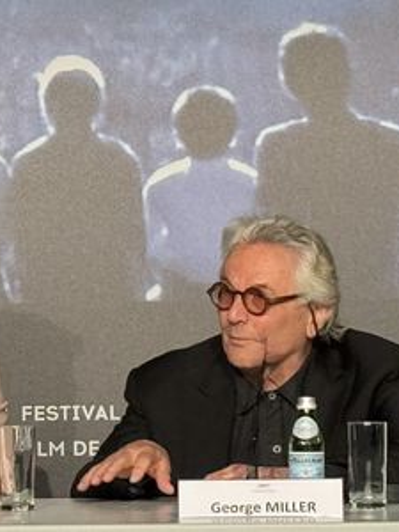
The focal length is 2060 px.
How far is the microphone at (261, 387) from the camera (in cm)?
480.1
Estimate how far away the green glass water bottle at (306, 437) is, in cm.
387.3
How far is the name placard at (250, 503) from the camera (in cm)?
356.6
